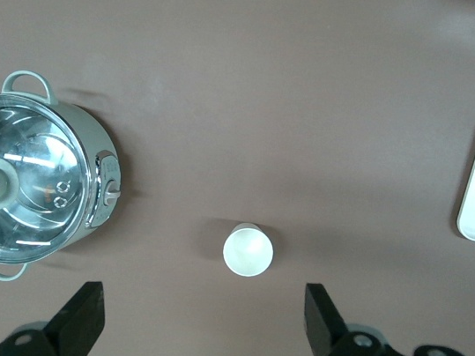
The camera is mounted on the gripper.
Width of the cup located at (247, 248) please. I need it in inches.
Best guess: 3.0 inches.
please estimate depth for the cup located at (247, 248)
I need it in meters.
It's about 0.531 meters away.
